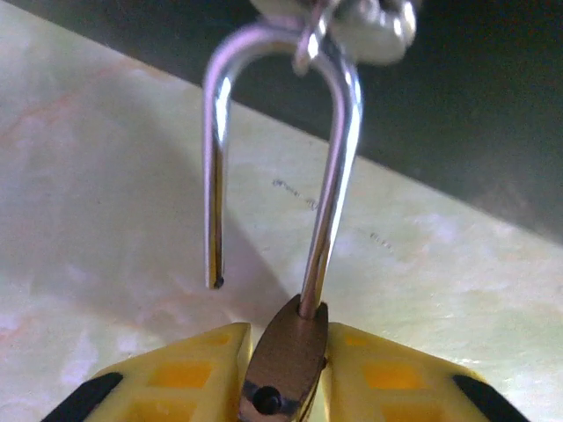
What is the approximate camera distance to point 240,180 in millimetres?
100

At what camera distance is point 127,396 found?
59mm

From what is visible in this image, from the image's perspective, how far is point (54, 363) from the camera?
9.6 centimetres

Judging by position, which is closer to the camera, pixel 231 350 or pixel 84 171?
pixel 231 350

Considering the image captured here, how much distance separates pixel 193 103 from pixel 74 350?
0.257 ft

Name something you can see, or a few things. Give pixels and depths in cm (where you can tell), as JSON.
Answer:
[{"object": "tabletop", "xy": [106, 201], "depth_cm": 10.0}, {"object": "silver shackle", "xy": [332, 176]}, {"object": "metal clasp", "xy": [369, 23]}, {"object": "padlock", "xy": [283, 373], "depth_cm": 7.4}]

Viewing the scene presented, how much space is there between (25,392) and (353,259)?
9.8 cm

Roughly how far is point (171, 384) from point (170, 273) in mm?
33

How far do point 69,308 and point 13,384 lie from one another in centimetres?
2.5

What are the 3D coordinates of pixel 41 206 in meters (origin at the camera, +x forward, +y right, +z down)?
(0.101, -0.071, -0.001)

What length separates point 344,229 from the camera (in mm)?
98

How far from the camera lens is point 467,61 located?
10.3 centimetres

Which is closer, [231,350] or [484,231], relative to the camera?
[231,350]

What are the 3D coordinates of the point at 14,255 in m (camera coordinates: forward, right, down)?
(0.099, -0.077, 0.013)

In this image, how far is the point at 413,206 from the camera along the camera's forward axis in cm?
9.9

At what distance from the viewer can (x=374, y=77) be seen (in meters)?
0.103

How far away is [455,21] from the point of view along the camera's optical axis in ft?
0.341
